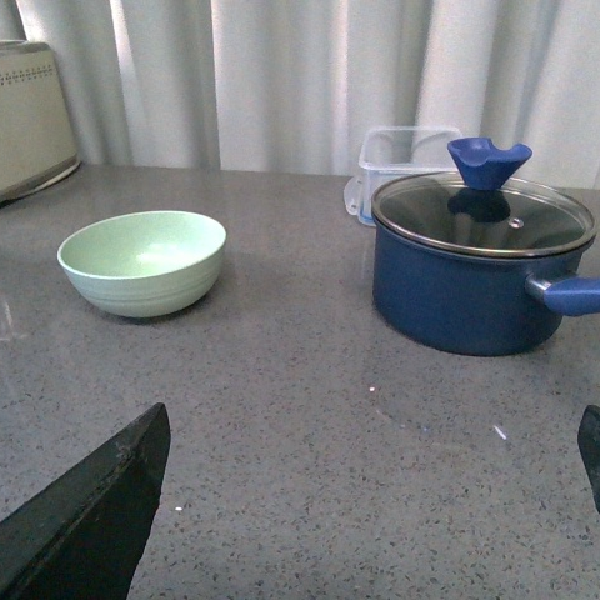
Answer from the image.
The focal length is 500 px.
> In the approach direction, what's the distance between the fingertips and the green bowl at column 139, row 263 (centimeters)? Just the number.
35.4
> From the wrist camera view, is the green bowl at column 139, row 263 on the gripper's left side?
yes
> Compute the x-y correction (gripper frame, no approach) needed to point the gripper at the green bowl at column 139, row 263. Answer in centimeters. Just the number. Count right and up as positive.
[-18.6, -13.2]
